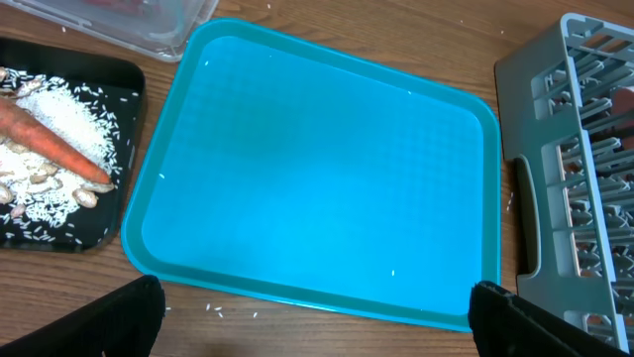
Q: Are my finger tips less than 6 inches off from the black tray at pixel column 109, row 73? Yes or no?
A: No.
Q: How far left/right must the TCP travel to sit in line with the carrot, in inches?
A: 10.4 inches left.
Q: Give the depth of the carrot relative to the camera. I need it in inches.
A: 11.3 inches.
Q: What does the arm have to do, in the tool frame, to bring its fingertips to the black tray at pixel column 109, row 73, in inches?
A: 8.4 inches left; 1.0 inches up; 10.6 inches forward.
